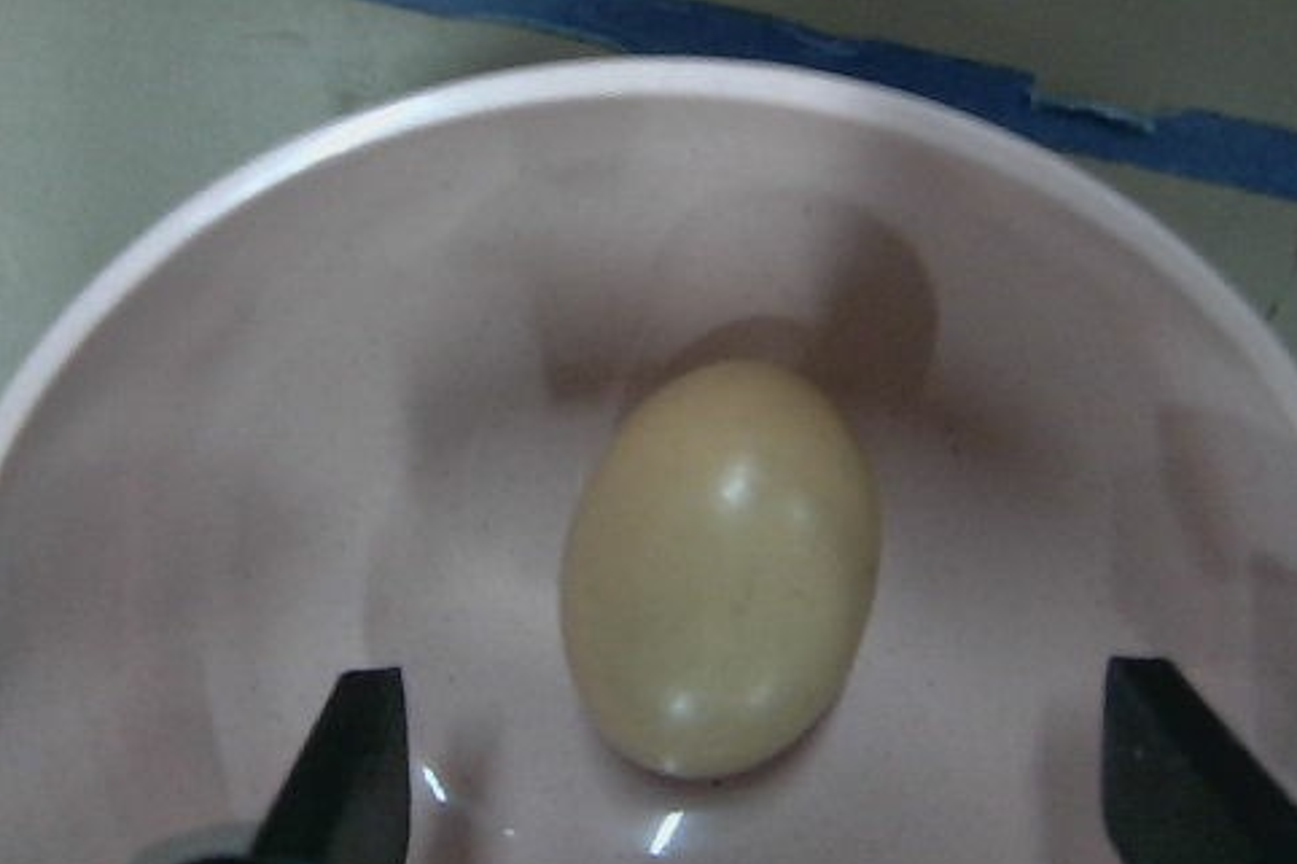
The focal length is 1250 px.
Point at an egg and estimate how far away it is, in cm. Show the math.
Location: (725, 545)
Edge pixels: (657, 771), (780, 370)
Size in pixels = √((780 − 657)² + (771 − 370)²) = 419 px
Real size ≈ 5.6 cm
Distance from the camera = focal length × real size ÷ size in pixels = 1250 × 5.6 ÷ 419 = 16.7 cm
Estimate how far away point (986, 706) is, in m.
0.180
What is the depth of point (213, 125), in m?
0.182
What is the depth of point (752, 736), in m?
0.162
